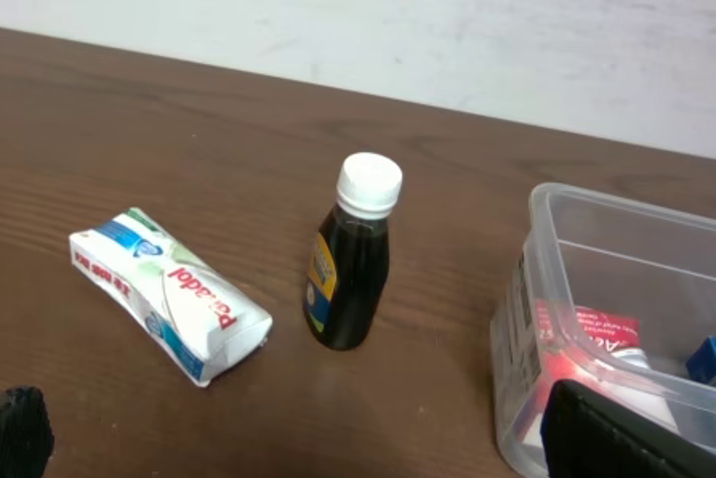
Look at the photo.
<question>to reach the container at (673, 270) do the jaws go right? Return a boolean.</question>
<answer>True</answer>
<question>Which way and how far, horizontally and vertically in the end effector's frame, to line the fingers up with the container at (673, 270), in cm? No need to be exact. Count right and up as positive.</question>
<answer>22, -8</answer>
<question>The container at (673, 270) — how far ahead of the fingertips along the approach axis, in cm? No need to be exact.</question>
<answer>18</answer>
